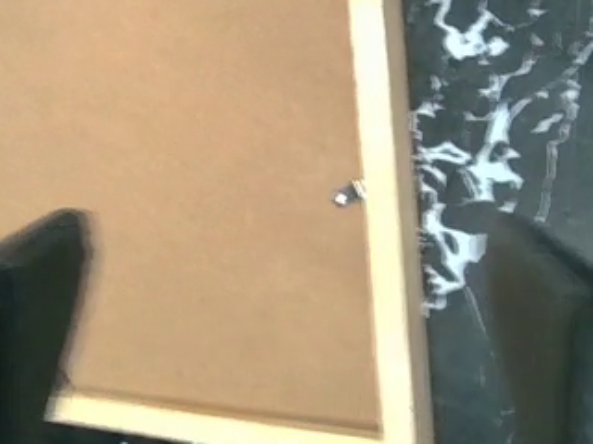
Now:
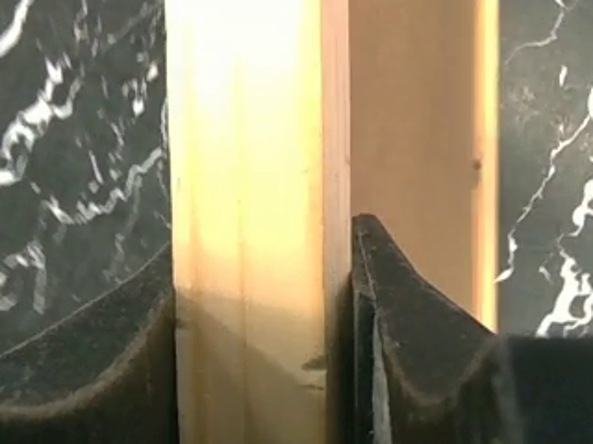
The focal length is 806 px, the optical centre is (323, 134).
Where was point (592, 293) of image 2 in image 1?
out of view
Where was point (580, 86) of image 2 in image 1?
out of view
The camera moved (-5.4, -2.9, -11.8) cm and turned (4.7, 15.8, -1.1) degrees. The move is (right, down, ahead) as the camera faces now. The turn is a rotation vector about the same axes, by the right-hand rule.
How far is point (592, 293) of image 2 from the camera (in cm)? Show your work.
Same point in image 1: out of view, so can't triangulate
Depth ≈ 42.1 cm
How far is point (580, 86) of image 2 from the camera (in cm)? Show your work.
Same point in image 1: out of view, so can't triangulate
Depth ≈ 42.1 cm
